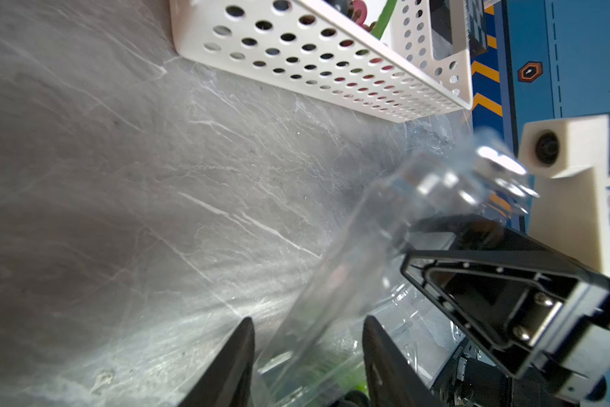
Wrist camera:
Q1. Looking at the wrist camera feed, what's the up/down separation between the white basket seen at [323, 58] and the gripper's pointing line, in mm?
A1. 98 mm up.

Q2. How far should the hand move laterally to line up with the white basket seen at [323, 58], in mm?
A2. 8 mm to the right.

Q3. How far is the white basket seen at [323, 58] in front of your fingers, counting only the gripper's forward direction, in mm?
A3. 106 mm.

